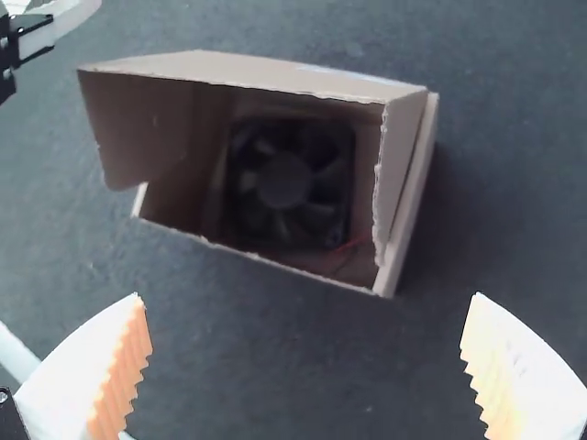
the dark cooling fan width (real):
10 centimeters
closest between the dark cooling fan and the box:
the box
